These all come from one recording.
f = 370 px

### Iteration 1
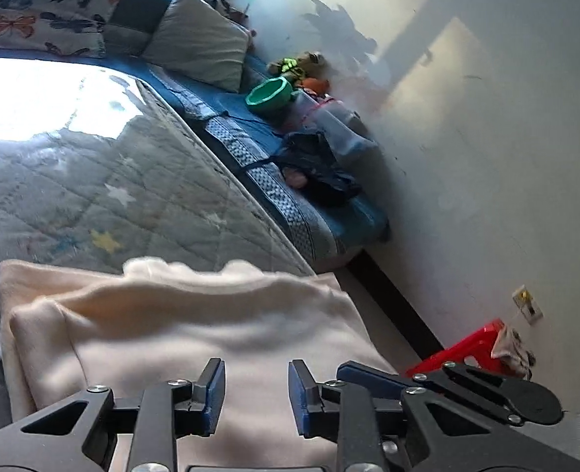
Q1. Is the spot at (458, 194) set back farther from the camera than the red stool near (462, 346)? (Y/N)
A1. Y.


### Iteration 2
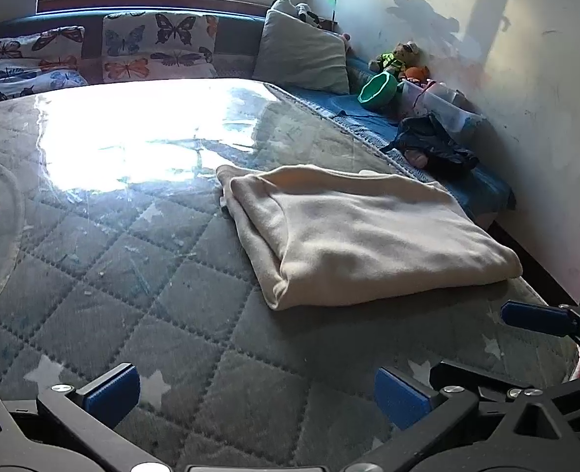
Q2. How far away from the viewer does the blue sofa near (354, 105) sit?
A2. Close to 195.0 cm.

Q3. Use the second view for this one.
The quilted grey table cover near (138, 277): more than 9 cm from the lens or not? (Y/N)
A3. Y.

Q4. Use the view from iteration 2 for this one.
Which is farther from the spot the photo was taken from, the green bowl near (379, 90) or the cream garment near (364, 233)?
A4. I think the green bowl.

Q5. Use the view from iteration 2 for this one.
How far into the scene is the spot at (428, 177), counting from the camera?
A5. Roughly 140.3 cm.

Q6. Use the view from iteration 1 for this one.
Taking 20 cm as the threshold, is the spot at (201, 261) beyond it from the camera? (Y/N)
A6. Y.

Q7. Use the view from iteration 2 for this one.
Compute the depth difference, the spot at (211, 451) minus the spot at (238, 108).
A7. About -37.4 cm.

